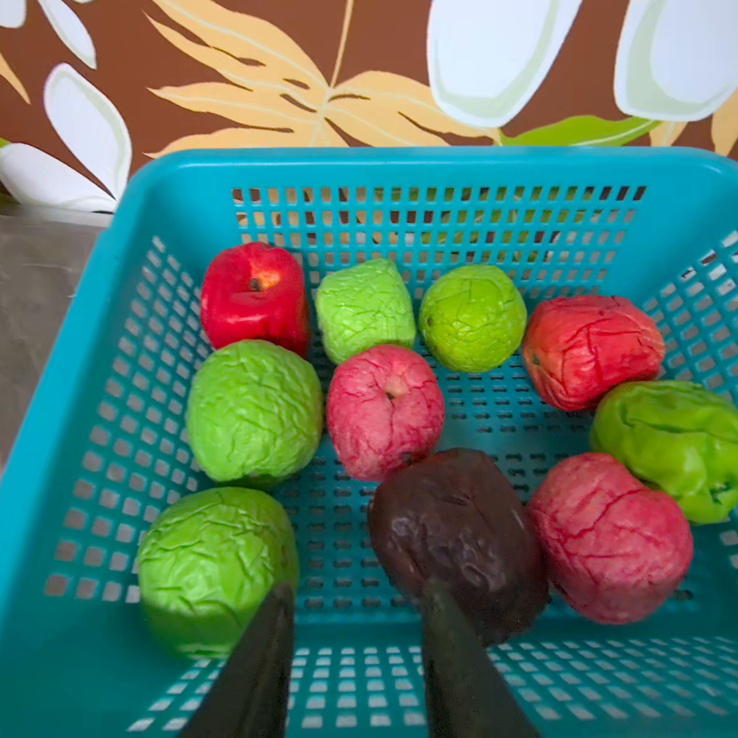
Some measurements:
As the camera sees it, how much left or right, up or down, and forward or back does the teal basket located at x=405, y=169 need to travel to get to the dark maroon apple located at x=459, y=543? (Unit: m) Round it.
0.01 m to the right, 0.18 m down and 0.07 m back
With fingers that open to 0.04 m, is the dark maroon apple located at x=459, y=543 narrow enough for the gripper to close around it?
No
